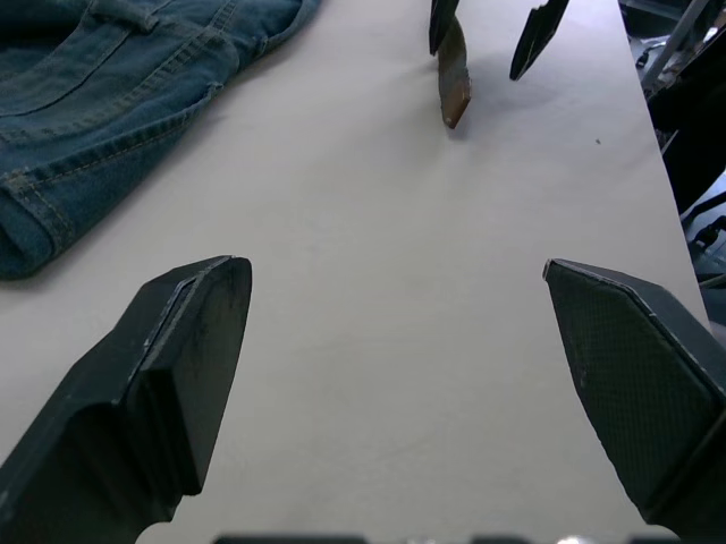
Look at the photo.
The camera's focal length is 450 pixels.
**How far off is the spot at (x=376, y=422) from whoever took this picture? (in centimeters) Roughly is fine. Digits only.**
18

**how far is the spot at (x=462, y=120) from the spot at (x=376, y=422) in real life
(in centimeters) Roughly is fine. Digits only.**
24

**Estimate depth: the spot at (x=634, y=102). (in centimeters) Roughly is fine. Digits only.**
37

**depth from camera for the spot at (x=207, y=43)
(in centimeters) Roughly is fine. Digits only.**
33

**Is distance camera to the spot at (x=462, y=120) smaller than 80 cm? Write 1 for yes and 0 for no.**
1

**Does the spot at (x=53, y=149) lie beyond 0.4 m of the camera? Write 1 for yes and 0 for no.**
0

